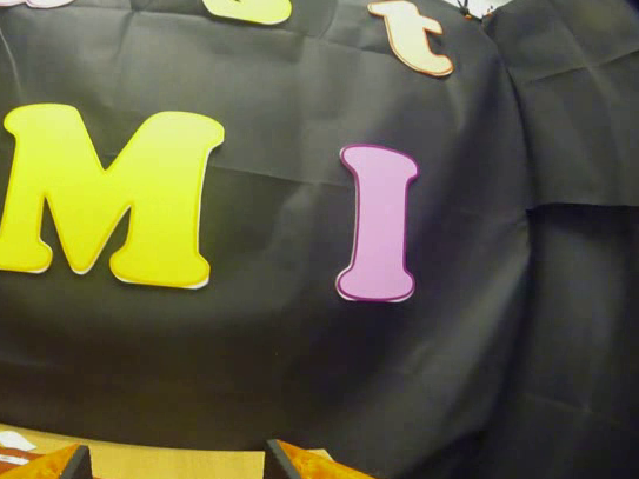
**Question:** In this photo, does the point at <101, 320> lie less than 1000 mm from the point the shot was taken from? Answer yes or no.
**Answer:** Yes.

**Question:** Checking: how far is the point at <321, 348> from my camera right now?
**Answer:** ~684 mm.

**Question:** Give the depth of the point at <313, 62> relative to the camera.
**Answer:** ~674 mm.

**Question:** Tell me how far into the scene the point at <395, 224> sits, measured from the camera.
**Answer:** ~724 mm.

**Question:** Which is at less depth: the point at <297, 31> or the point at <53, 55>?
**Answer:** The point at <53, 55>.

